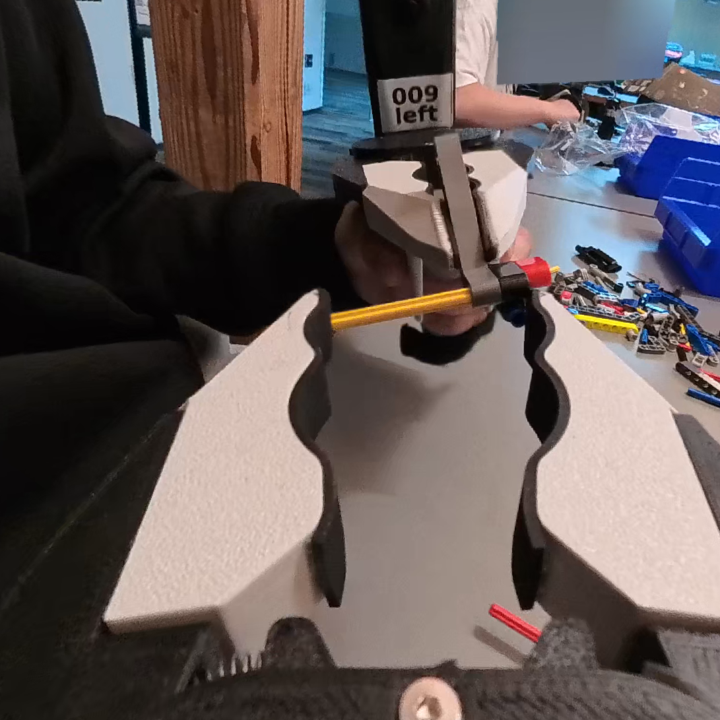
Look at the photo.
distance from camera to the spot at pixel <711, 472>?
7.4 cm.

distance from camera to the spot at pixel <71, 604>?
6.8 cm.

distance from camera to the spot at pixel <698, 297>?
50.2 cm.

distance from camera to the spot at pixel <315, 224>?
31.7 cm.

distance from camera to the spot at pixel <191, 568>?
7.1 cm.

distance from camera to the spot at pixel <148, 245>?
32.5 cm.

